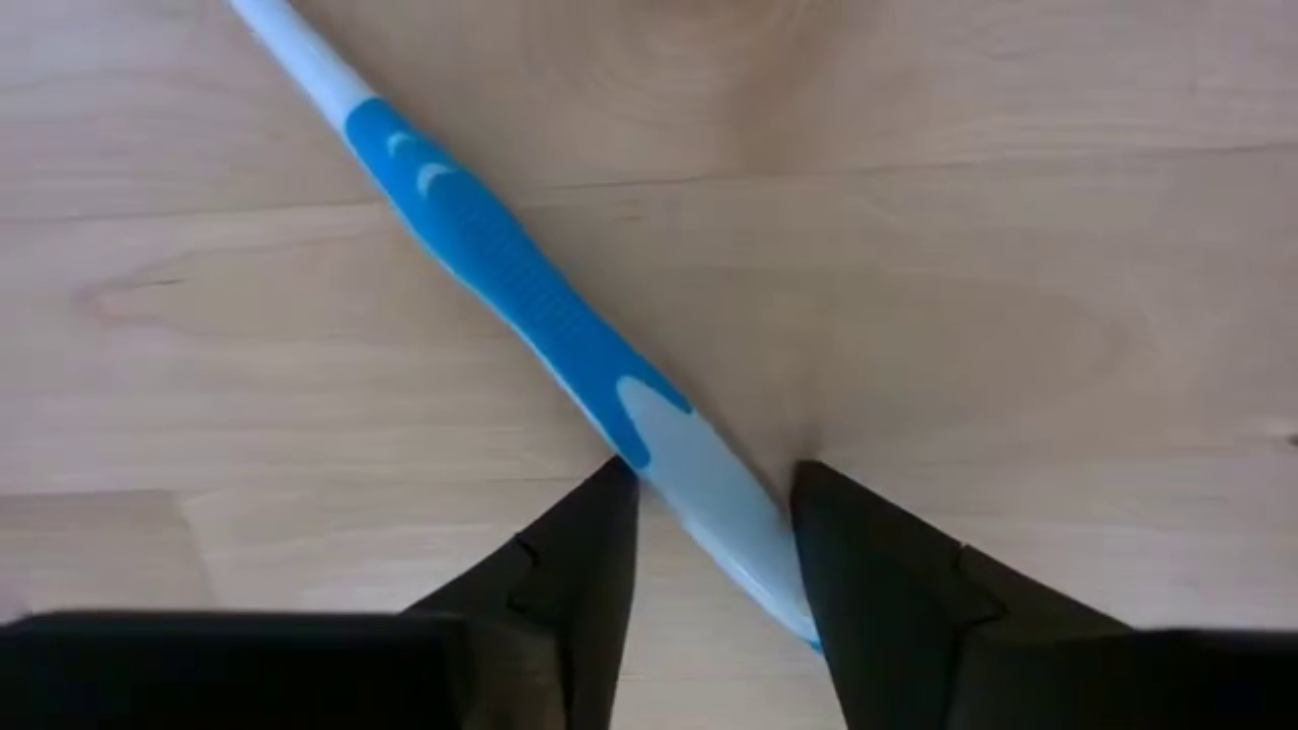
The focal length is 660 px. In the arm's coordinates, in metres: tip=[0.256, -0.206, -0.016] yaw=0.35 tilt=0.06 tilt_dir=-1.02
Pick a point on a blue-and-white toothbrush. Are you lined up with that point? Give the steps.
Blue-and-white toothbrush: at (641, 414)
Where the gripper would land: (715, 485)
Offset right in the image ≈ -0.012 m
Offset up in the image ≈ 0.020 m
Image right, in the arm's axes = (cos(yaw), sin(yaw)) = (cos(0.35), sin(0.35)) = (0.939, 0.343)
Image up, in the arm's axes = (-sin(yaw), cos(yaw)) = (-0.343, 0.939)
Move = offset right × image right + offset up × image up = -0.012 × (0.939, 0.343) + 0.020 × (-0.343, 0.939) = (-0.018, 0.015) m
Goal = tip + move = (0.256, -0.206) + (-0.018, 0.015) = (0.238, -0.191) m
Length of the move = √((-0.018)² + 0.015²) = 0.023 m
Lined up (within 0.02 m)? 0.023 ≥ 0.02, so no
